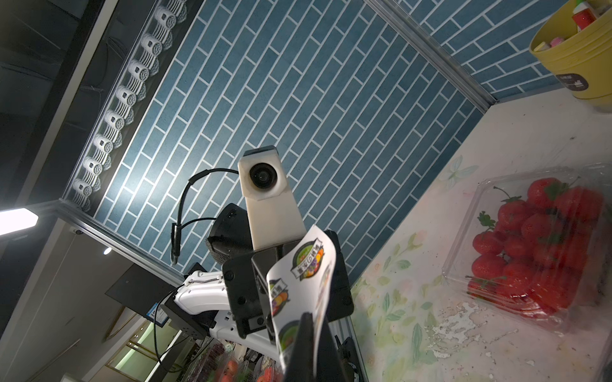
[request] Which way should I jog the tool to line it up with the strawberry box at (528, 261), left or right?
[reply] Right
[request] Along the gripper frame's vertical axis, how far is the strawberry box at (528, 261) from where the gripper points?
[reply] Down by 109 millimetres
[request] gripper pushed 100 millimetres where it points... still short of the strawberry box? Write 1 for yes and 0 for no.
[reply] 1
